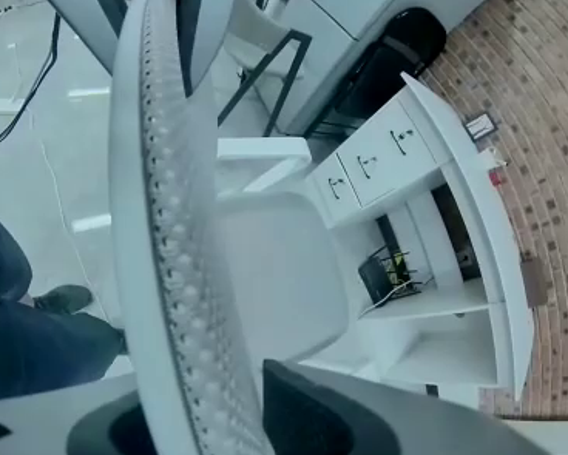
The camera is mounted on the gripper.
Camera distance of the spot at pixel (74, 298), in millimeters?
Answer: 537 millimeters
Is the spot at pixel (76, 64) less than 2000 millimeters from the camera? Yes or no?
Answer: yes
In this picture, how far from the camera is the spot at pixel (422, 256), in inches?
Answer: 51.2 inches
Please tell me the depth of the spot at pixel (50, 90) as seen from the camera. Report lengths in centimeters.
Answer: 72.3 centimeters
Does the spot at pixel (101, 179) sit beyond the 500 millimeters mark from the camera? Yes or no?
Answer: yes
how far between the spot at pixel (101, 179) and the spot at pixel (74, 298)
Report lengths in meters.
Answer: 0.480 meters
